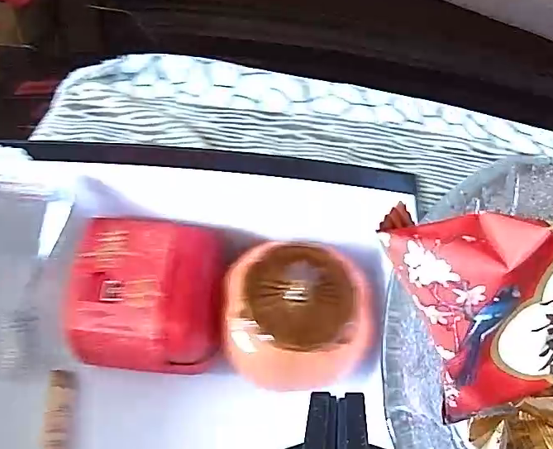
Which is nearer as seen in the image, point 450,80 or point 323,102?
point 323,102

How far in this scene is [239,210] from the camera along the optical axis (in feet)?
0.888

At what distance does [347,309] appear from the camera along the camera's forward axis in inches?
10.29

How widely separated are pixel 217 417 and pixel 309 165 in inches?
6.04

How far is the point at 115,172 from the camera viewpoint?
0.833 ft

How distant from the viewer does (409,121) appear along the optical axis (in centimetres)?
43.8

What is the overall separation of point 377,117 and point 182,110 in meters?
0.167

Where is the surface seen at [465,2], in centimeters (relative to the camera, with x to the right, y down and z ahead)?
(30.7, -38.8, 77.4)

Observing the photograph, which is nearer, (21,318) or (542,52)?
(21,318)

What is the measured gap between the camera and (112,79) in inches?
16.30

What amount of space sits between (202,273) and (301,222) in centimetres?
6.1

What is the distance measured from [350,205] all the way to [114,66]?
0.908 ft

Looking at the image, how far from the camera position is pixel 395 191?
10.04 inches

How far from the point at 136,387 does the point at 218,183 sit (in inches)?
5.32

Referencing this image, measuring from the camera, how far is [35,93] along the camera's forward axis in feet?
3.225

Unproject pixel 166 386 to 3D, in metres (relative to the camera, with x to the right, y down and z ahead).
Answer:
(-0.068, 0.095, 0.293)

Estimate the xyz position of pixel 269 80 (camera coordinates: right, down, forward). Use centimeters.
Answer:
(-0.9, -12.9, 44.9)

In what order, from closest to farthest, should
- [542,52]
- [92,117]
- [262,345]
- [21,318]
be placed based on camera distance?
[262,345] < [21,318] < [92,117] < [542,52]

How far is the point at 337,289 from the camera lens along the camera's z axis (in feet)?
0.871

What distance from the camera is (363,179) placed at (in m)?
0.257

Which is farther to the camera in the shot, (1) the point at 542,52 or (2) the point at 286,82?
(1) the point at 542,52

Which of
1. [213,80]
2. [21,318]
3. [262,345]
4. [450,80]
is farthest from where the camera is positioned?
[450,80]

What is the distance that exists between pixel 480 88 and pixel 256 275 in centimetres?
80.0
